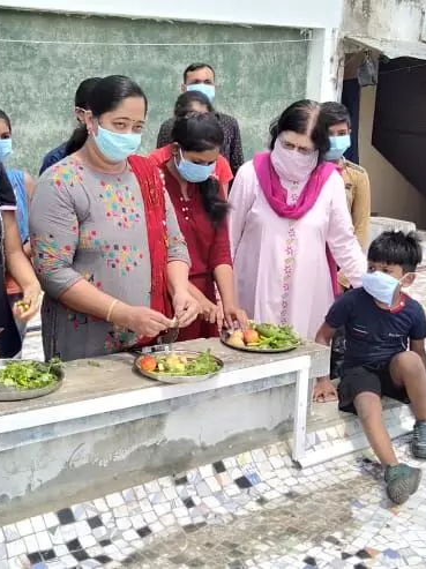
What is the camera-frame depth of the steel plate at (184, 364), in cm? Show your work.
Edges: (134, 366), (223, 366)
Real span parallel to the image plane ≈ 29.6 cm
Span in pixels = 223 - 134 = 89 px
Focal length ≈ 860 px
Depth = focal length · real span / span in pixels = 860 · 29.6 / 89 = 286.0 cm
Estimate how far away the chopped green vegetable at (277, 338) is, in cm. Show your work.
Edges: (257, 336), (301, 340)
Real span parallel to the image plane ≈ 17.7 cm
Span in pixels = √((301 - 257)² + (340 - 336)²) = 44 px
Depth = focal length · real span / span in pixels = 860 · 17.7 / 44 = 346.0 cm
